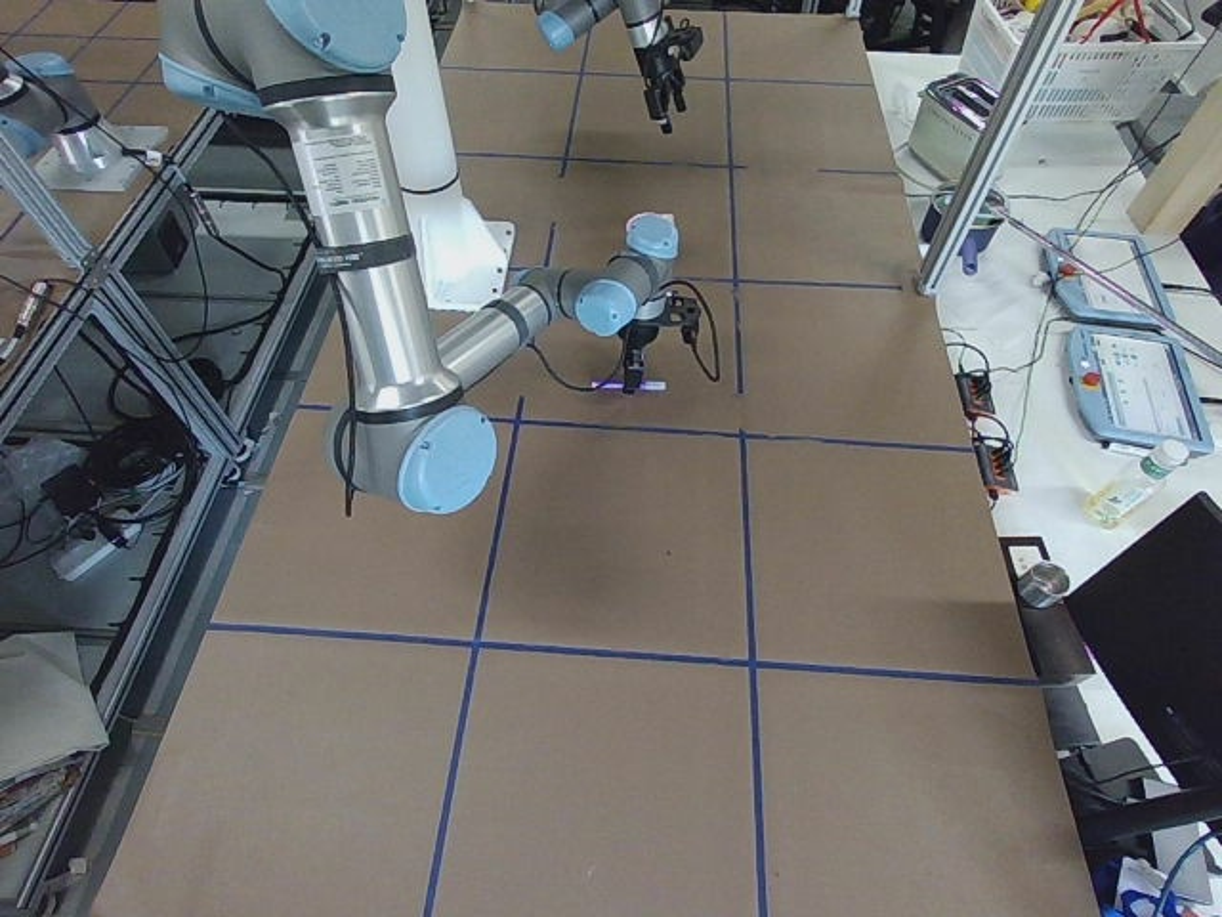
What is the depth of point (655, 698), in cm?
98.0
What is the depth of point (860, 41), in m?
2.061
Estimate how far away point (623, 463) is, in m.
1.203
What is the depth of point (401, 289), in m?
0.675
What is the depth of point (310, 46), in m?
0.556
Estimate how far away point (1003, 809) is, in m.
0.900
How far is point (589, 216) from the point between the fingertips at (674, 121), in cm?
27.1
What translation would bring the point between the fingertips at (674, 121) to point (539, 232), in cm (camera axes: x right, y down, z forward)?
-29.6, 23.0, 3.1
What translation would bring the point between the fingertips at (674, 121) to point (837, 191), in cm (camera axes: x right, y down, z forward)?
38.7, 11.2, 11.3
